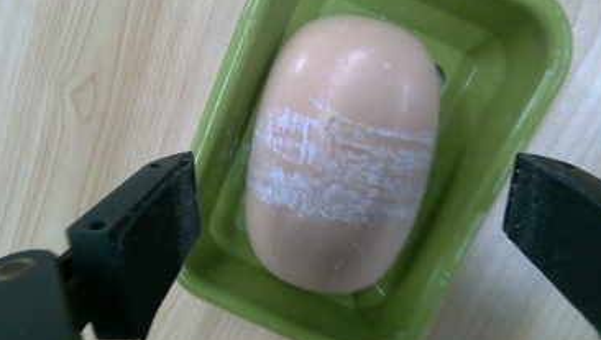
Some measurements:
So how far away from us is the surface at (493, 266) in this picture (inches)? 5.6 inches
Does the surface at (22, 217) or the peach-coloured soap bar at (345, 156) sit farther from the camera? the surface at (22, 217)
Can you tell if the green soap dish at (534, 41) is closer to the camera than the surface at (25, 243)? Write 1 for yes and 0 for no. 1
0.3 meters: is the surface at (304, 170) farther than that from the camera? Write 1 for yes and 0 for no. 0
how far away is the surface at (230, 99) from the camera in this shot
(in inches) 4.2 inches
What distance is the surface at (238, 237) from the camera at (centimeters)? 13.7 centimeters
